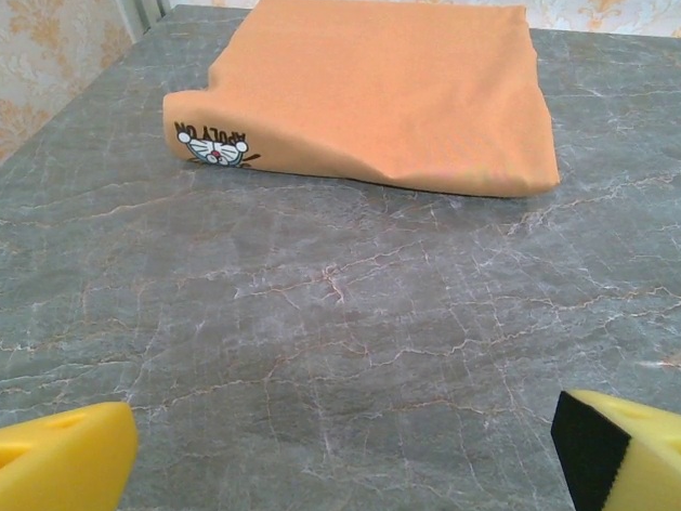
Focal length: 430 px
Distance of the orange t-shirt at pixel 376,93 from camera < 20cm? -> no
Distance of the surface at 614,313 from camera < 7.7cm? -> no
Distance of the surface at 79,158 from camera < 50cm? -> yes
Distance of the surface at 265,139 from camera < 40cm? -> yes
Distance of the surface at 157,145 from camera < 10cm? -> no
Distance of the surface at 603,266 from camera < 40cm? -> yes
